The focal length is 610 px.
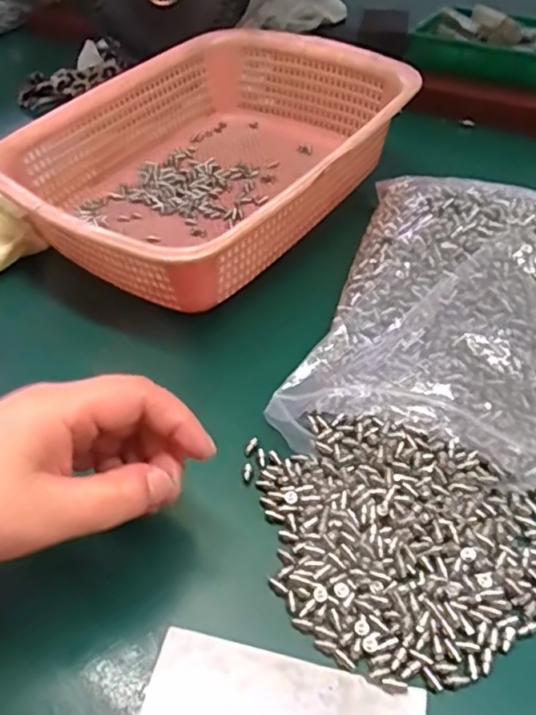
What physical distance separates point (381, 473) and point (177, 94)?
1.331 feet

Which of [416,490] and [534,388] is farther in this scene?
[534,388]

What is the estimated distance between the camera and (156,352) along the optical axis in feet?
1.32

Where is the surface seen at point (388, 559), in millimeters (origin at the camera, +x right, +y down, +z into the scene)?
(56, 94, 284)

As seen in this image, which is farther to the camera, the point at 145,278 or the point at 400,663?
the point at 145,278

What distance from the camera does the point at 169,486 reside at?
0.26m

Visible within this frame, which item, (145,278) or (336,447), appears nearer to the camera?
(336,447)

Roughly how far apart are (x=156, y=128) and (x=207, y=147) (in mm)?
52

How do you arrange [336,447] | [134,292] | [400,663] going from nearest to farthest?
1. [400,663]
2. [336,447]
3. [134,292]

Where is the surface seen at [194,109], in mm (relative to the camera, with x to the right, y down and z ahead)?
(-69, -230, 572)

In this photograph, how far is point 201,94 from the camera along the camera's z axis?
0.57m

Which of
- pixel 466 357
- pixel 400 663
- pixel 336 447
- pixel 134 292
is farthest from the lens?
pixel 134 292

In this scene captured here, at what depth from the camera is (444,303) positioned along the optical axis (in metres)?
0.37

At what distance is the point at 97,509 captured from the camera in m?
0.24

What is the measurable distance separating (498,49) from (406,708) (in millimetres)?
594

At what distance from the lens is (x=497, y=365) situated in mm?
352

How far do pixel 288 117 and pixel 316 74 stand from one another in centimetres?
4.4

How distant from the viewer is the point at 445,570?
0.924 ft

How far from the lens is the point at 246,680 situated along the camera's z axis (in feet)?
0.82

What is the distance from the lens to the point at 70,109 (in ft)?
1.55

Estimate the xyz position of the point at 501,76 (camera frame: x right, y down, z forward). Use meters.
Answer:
(0.229, -0.277, 0.628)

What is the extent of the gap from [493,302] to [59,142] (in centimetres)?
33.9

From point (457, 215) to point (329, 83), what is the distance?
20.7 cm
